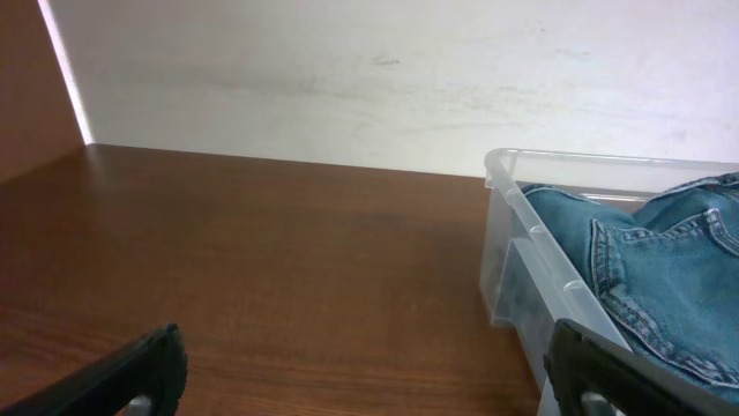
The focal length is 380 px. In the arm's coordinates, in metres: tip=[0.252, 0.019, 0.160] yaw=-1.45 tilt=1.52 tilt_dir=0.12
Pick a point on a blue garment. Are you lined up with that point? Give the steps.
Blue garment: at (652, 255)
Going straight down, the gripper lands: below the picture
Gap right in the picture ≈ 0.209 m
Gap up in the picture ≈ 0.151 m
Picture right, in the arm's axes = (cos(yaw), sin(yaw)) = (cos(-1.45), sin(-1.45)) = (0.121, -0.993)
Picture up, in the arm's axes = (-sin(yaw), cos(yaw)) = (0.993, 0.121)
Move = gap right × picture right + gap up × picture up = 0.209 × (0.121, -0.993) + 0.151 × (0.993, 0.121) = (0.175, -0.189) m
New position = tip + move = (0.252, 0.019) + (0.175, -0.189) = (0.427, -0.170) m
Distance to move = √(0.175² + (-0.189)²) = 0.258 m
Lined up (within 0.02 m)? 0.258 ≥ 0.02, so no
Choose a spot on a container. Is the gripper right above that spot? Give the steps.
Container: at (522, 290)
Going straight down, the gripper lands: below the picture
Gap right in the picture ≈ 0.131 m
Gap up in the picture ≈ 0.165 m
Picture right, in the arm's axes = (cos(yaw), sin(yaw)) = (cos(-1.45), sin(-1.45)) = (0.121, -0.993)
Picture up, in the arm's axes = (-sin(yaw), cos(yaw)) = (0.993, 0.121)
Move = gap right × picture right + gap up × picture up = 0.131 × (0.121, -0.993) + 0.165 × (0.993, 0.121) = (0.180, -0.110) m
New position = tip + move = (0.252, 0.019) + (0.180, -0.110) = (0.432, -0.091) m
Distance to move = √(0.180² + (-0.110)²) = 0.211 m
Lined up (within 0.02 m)? 0.211 ≥ 0.02, so no
